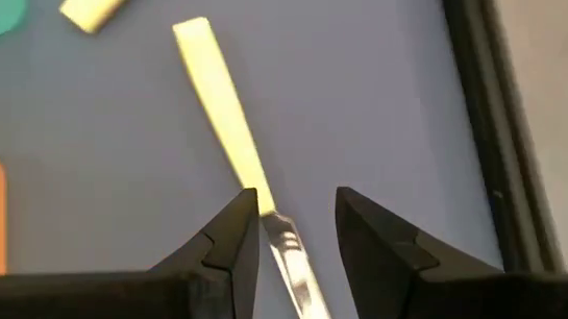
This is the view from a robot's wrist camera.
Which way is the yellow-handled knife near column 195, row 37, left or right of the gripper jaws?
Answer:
In the photo, the yellow-handled knife near column 195, row 37 is found to the left of the gripper.
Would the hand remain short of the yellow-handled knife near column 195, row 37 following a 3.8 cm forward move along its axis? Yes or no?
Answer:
Yes
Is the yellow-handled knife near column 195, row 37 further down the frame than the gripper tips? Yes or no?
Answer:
No.
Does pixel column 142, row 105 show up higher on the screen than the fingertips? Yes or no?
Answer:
Yes.
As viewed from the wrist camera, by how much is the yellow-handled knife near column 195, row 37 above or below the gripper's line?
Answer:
For the arm to point straight at the yellow-handled knife near column 195, row 37, its up/down shift in the gripper's own frame is 5.0 cm up.
